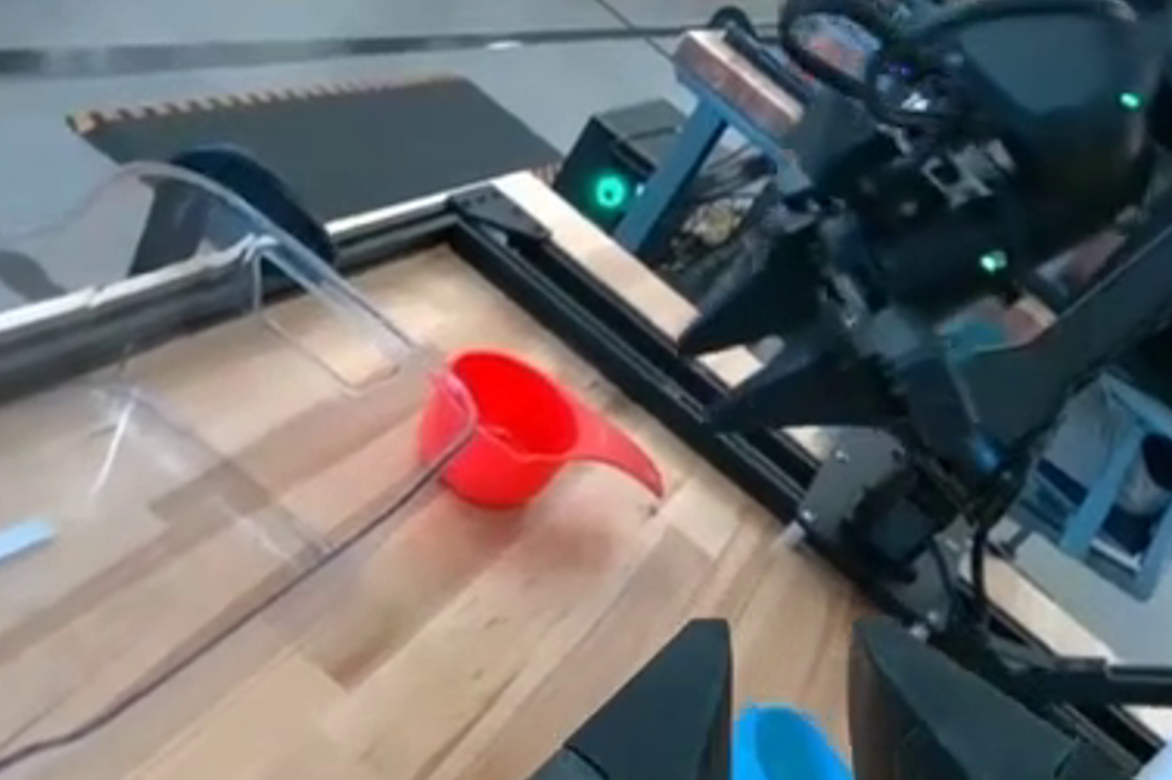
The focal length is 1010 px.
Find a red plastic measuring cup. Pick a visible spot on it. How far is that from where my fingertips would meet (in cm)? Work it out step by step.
Where the fingertips would meet: at (803, 670), depth: about 11.0 cm
Red plastic measuring cup: at (539, 433), depth: about 55.1 cm
Forward = object depth - fingertip depth = 55.1 - 11.0 = 44.1 cm
Right of the fingertips: about -10.3 cm
Down from the fingertips: about -5.2 cm
Total distance = sqrt(forward^2 + right^2 + down^2) = sqrt(44.1^2 + (-10.3)^2 + (-5.2)^2) = 45.6 cm
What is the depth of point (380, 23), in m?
3.085
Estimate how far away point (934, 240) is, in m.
0.410
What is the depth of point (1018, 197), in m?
0.396
